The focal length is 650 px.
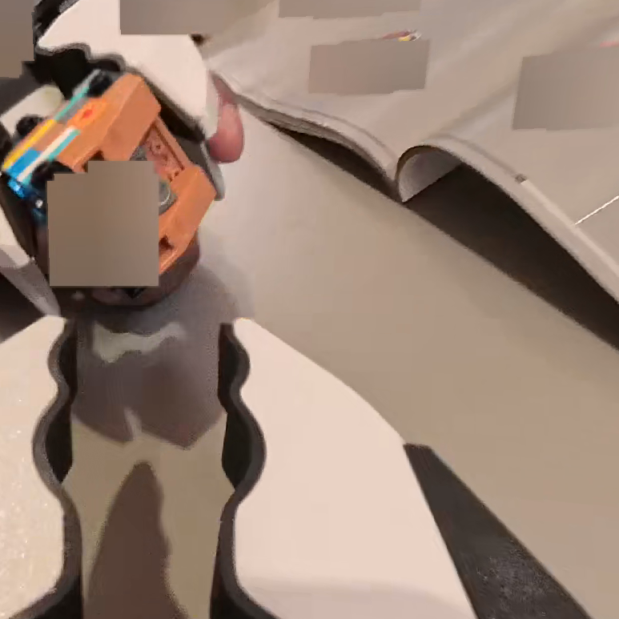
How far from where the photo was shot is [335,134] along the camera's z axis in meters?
0.303

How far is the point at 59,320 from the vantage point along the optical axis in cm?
11.5

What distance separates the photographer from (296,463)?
0.091 metres

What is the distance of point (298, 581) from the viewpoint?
73 mm

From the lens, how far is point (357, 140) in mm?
294

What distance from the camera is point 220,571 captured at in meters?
0.073

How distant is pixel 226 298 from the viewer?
27.4 cm

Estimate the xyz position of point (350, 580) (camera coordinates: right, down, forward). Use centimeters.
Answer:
(0.4, 3.1, 7.5)

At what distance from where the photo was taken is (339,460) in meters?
0.094

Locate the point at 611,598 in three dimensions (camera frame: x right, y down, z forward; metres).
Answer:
(0.076, 0.078, 0.189)

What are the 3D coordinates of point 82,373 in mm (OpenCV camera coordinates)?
(-98, 28, 257)

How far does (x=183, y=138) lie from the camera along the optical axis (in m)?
0.147
